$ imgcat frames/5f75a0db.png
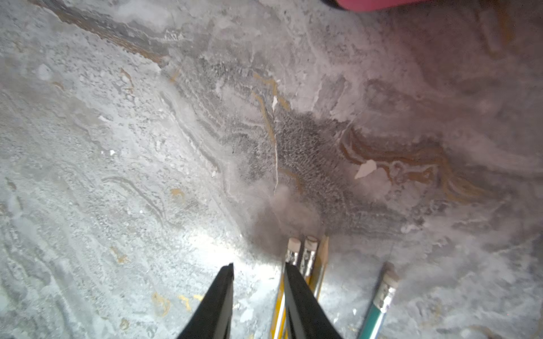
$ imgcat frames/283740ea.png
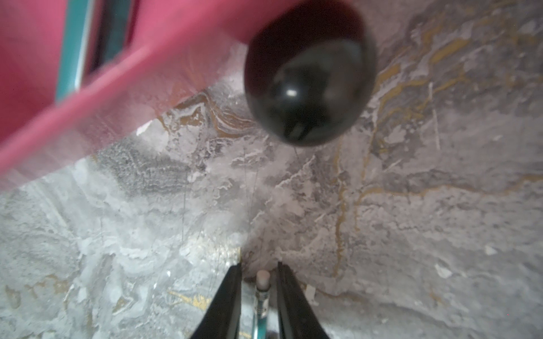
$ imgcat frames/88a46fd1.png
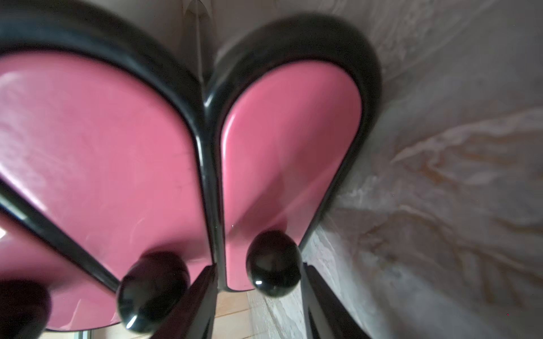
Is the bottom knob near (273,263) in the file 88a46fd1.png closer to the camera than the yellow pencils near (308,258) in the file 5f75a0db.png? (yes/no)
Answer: Yes
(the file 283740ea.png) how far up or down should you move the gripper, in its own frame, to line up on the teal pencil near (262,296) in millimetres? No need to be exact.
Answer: 13 millimetres down
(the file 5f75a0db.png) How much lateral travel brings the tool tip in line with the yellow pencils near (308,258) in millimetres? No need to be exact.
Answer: 28 millimetres to the right
